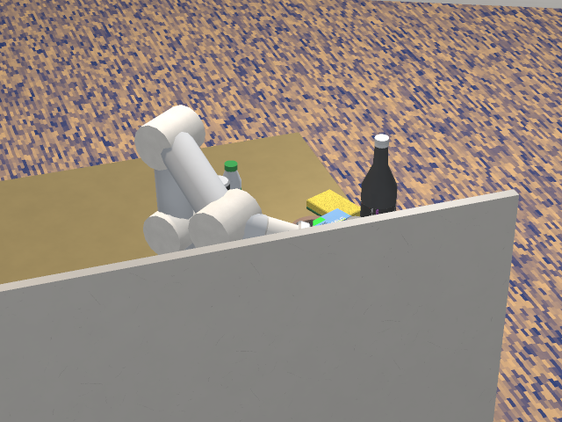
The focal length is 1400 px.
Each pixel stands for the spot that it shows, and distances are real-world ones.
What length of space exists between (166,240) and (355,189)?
6.239ft

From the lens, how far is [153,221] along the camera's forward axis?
2.866 meters

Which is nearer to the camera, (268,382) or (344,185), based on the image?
(268,382)

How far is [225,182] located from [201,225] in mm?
480

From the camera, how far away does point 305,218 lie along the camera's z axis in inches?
122.19

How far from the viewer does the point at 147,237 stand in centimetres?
289.8

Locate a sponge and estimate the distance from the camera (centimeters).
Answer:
(330, 203), 320.1 centimeters

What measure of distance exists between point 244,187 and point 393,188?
49.1cm

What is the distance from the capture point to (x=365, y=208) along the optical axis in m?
2.959

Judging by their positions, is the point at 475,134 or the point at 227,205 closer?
the point at 227,205

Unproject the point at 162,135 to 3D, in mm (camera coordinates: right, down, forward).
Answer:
(-233, -147, 2739)

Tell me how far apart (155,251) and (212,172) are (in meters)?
0.293

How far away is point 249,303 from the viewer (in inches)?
93.45

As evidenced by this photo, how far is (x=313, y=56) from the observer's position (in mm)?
5566

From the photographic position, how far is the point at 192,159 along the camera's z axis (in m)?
2.705

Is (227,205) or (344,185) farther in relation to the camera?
(344,185)

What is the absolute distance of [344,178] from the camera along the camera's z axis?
15.620 feet

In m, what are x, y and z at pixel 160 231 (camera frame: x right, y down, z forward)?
(-0.247, 0.042, 2.867)
